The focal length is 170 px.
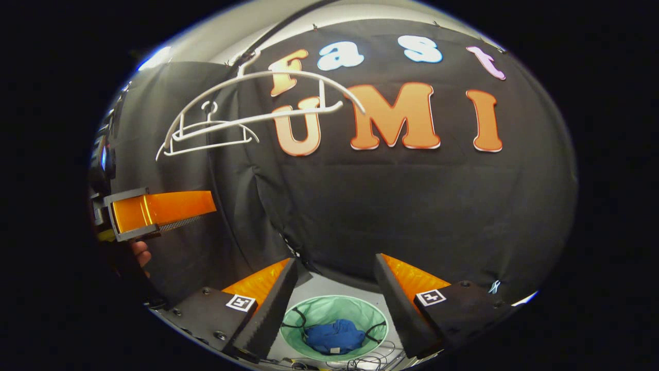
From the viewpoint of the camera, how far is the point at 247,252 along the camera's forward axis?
76.2 cm

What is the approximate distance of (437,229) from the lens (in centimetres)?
55.5

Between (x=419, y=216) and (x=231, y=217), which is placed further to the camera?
(x=231, y=217)

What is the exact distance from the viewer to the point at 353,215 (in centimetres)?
69.2

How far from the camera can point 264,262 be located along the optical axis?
0.813 m

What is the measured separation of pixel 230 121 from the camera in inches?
26.12

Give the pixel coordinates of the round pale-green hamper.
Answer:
(309, 314)

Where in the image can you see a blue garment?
(335,335)

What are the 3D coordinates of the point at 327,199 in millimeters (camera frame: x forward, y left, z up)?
(727, 18, -51)

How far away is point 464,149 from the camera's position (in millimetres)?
462

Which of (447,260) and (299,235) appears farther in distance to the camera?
(299,235)

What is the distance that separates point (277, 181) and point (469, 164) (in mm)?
895

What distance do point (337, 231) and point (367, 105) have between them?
637mm

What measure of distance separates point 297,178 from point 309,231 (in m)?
0.319

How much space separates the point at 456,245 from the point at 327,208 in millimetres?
624

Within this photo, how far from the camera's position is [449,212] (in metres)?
0.528

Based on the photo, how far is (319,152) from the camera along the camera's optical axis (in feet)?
2.275

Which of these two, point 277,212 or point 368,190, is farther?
point 277,212

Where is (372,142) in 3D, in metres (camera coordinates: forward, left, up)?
(0.593, -0.156, 0.202)
